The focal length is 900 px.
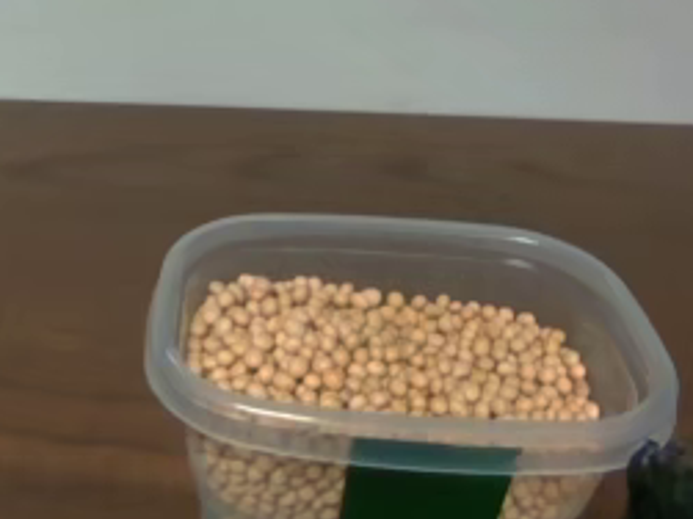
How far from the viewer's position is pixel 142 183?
1.674ft

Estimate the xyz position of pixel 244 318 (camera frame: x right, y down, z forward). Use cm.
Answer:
(-3.6, 2.1, 31.3)

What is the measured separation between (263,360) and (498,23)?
36.7 centimetres

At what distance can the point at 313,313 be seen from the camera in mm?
317

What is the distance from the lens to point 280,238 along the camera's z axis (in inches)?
13.62

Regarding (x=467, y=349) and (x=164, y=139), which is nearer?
(x=467, y=349)

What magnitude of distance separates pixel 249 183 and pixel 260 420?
0.279m

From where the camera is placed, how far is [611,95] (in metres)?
0.626

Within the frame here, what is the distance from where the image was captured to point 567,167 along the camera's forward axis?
0.568 meters

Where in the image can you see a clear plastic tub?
(412, 398)

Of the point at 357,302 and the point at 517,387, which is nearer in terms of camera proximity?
the point at 517,387

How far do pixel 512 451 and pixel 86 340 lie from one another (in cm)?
20.3

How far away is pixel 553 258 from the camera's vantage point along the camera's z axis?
0.352m

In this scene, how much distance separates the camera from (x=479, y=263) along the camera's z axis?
35.5 centimetres

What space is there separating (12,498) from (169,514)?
0.189 ft

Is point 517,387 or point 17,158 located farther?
point 17,158

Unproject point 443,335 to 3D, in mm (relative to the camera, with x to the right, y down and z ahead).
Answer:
(31, 26, 325)

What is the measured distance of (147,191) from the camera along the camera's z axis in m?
0.504
